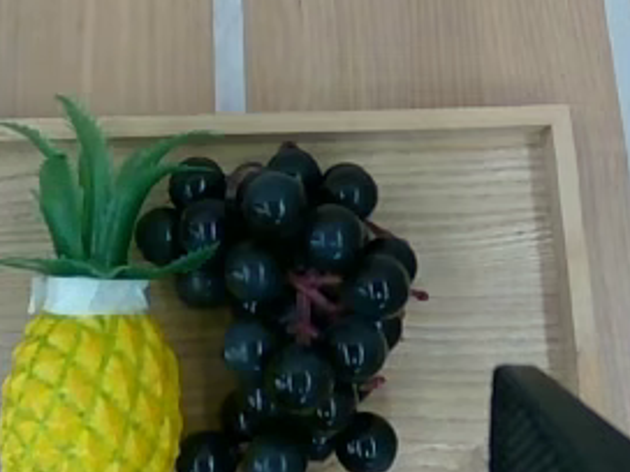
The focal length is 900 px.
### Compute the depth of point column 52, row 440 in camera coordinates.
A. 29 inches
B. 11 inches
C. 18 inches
B.

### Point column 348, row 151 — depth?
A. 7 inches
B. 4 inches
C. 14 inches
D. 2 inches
C.

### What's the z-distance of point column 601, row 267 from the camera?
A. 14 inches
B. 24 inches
A.

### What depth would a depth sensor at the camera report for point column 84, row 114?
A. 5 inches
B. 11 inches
B.

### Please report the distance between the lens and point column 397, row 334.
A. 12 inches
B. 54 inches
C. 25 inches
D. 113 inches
A.

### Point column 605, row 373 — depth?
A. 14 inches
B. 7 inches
A.

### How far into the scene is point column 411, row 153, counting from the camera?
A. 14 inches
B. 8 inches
A.

